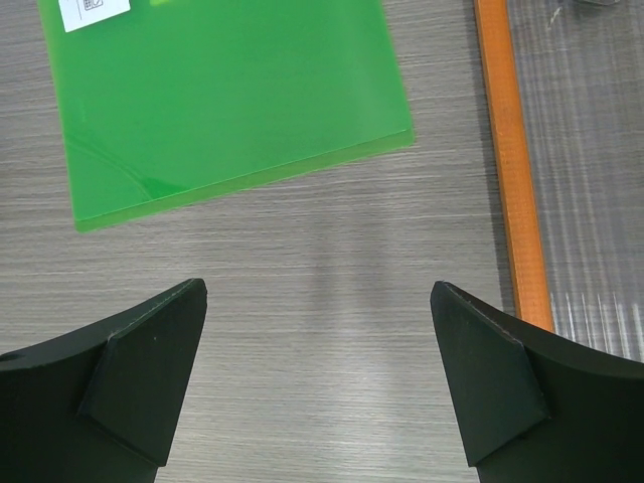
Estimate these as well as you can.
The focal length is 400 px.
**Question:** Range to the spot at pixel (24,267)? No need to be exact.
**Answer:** 14 inches.

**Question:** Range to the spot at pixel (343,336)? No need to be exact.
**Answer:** 12 inches.

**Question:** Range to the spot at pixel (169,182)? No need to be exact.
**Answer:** 14 inches.

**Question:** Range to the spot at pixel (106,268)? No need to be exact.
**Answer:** 14 inches.

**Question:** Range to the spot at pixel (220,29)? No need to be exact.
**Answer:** 14 inches.

